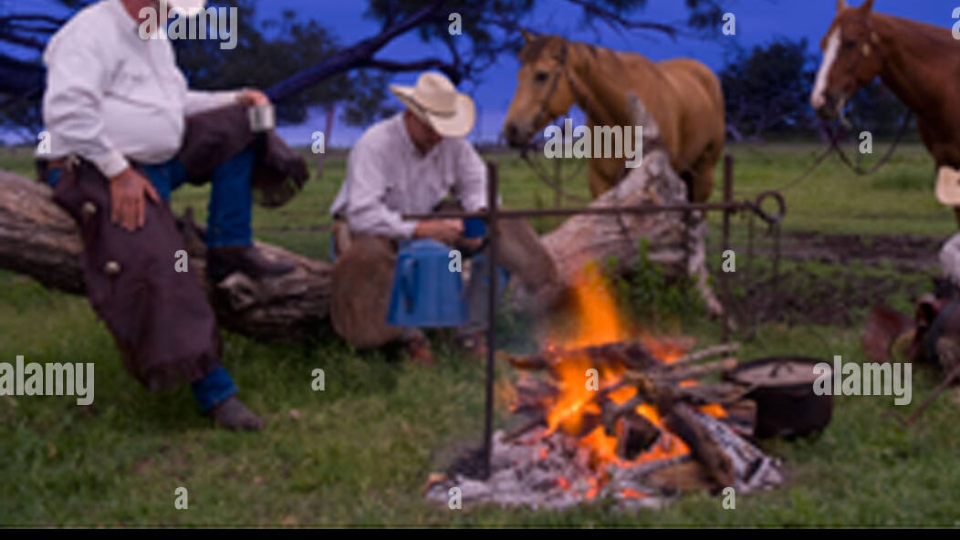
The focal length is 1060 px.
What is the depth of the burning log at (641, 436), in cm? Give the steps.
Opposite edges: (633, 412), (633, 460)
True size ≈ 21.3 cm
Size in pixels = 460 - 412 = 48 px
Distance from the camera = focal length · true size / size in pixels = 1060 · 21.3 / 48 = 470.4 cm
